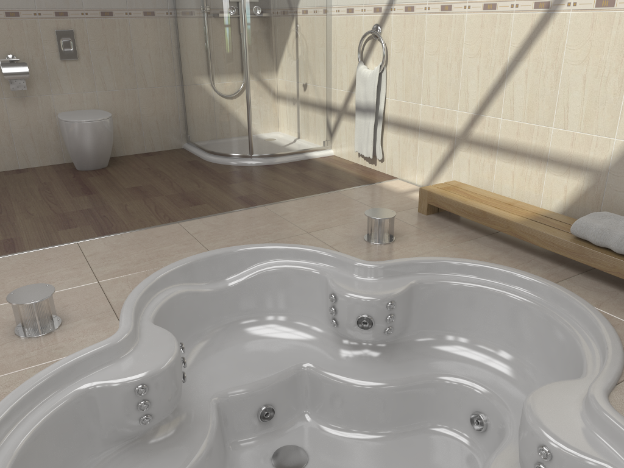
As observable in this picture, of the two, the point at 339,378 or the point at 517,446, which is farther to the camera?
the point at 339,378

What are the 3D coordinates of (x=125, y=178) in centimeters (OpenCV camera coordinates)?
(-125, -37, 364)

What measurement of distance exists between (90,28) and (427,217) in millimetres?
2773

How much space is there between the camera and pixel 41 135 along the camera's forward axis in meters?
3.91

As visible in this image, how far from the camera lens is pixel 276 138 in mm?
3935

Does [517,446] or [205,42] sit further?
[205,42]

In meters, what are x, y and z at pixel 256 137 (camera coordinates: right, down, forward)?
(-0.40, -0.70, 3.90)

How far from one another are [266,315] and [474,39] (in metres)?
1.78

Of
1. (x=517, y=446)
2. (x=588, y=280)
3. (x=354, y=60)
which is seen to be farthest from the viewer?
(x=354, y=60)

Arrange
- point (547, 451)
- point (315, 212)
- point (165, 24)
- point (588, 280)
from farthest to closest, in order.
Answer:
point (165, 24)
point (315, 212)
point (588, 280)
point (547, 451)

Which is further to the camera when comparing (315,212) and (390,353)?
(315,212)

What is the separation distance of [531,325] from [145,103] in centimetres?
331

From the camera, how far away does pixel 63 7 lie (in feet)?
12.2

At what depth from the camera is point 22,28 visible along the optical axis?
3647mm

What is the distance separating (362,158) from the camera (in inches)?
153

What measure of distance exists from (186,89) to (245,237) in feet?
6.84

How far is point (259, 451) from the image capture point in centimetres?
219

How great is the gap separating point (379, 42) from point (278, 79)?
2.47 ft

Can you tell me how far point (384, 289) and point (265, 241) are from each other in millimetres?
661

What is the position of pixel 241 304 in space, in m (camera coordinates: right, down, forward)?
(-0.33, 0.33, 2.50)

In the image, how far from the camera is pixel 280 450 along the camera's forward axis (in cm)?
219

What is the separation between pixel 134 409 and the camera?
173 centimetres

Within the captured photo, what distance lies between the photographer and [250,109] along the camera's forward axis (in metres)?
3.81
